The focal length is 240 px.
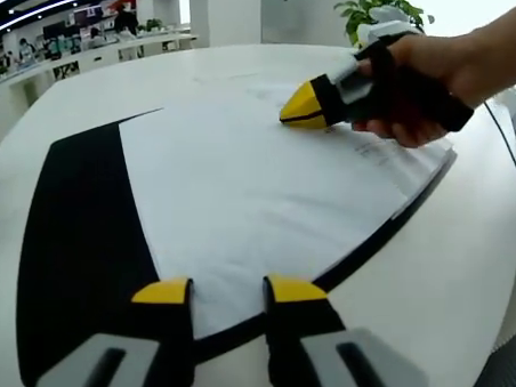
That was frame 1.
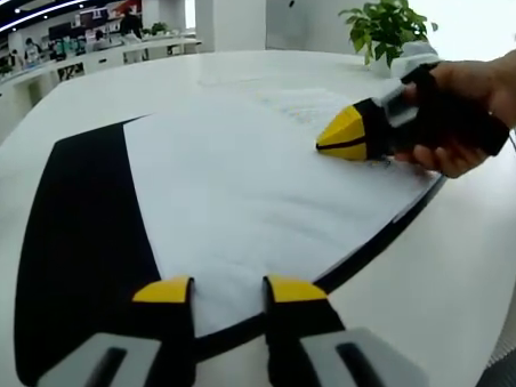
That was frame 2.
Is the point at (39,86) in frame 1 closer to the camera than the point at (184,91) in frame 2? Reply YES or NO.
NO

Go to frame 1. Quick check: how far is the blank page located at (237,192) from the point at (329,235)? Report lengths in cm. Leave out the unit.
7.5

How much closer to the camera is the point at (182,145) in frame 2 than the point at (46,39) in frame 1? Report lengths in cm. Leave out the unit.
250.4

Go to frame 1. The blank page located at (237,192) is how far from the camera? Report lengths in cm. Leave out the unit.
18.1

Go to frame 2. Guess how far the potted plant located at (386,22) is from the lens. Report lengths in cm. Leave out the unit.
61.2

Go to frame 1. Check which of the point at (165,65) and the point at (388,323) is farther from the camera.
point at (165,65)

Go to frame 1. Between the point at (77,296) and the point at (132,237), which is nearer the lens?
point at (77,296)

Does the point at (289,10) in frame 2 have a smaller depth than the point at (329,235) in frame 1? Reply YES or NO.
NO

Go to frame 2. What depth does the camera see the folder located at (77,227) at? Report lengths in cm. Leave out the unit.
14.4

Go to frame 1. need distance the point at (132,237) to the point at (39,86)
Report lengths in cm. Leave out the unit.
341.3

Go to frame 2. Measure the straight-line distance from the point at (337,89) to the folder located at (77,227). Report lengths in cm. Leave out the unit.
51.9

